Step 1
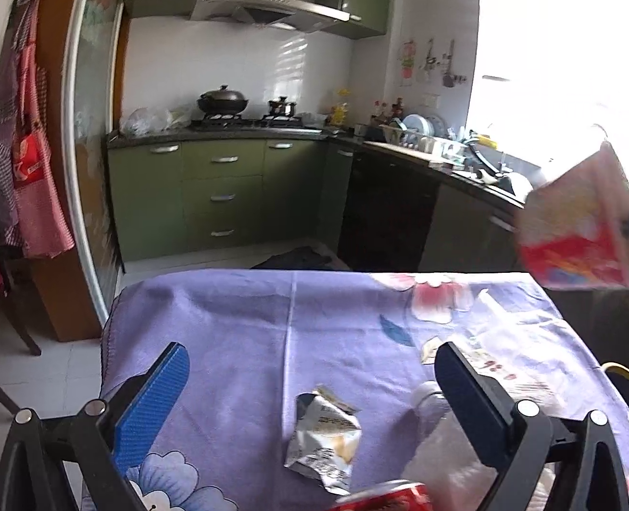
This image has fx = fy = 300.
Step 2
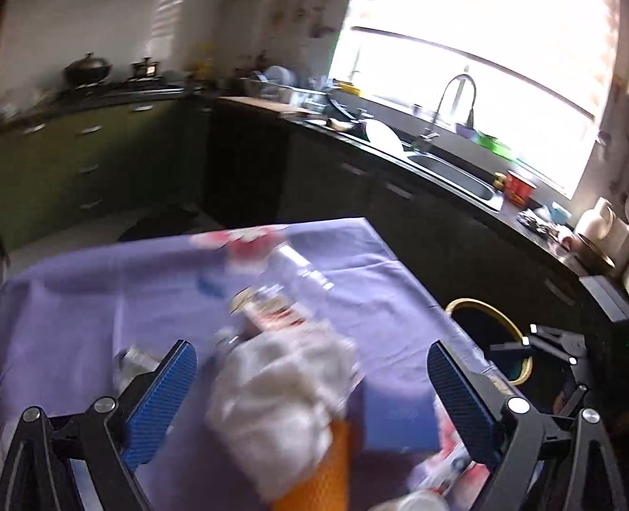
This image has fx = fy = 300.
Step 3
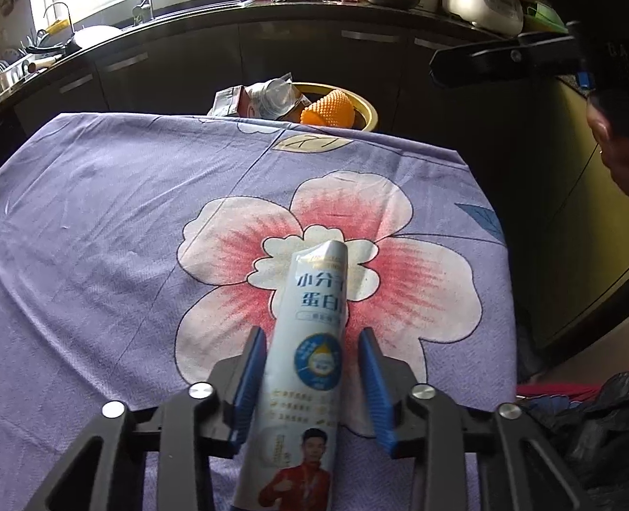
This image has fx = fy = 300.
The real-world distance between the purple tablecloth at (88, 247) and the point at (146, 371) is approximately 0.11m.
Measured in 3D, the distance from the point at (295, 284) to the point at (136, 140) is 0.24m.
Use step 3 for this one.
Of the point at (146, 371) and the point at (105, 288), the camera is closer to the point at (146, 371).
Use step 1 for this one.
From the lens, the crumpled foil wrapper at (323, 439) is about 0.18m away.
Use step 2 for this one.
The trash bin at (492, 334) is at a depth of 0.57m.
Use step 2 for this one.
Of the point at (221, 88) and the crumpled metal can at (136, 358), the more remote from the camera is the point at (221, 88).
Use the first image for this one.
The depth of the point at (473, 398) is 0.07m.
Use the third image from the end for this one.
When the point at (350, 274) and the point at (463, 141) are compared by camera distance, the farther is the point at (463, 141).
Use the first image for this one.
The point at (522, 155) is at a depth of 1.21m.
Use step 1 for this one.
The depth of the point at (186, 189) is 1.48m.
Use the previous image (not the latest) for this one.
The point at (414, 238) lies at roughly 0.93m from the camera.
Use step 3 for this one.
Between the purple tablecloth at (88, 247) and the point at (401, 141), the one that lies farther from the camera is the point at (401, 141).
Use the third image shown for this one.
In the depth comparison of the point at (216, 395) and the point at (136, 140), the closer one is the point at (216, 395).
